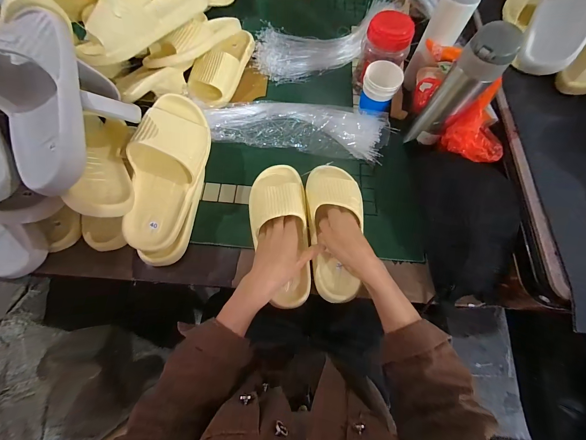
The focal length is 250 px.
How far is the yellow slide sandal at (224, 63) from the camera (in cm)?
56.3
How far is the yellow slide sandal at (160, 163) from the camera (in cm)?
41.6
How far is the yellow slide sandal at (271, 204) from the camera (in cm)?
43.5
